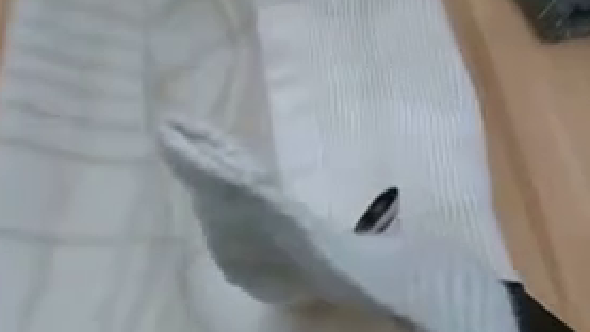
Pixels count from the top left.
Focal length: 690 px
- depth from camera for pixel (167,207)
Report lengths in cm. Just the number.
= 41.5
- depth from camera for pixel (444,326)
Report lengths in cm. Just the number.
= 8.3
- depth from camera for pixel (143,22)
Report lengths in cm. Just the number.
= 47.5
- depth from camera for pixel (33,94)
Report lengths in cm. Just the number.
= 45.4
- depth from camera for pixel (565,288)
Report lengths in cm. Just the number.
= 44.1
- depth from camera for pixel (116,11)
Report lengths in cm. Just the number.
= 48.3
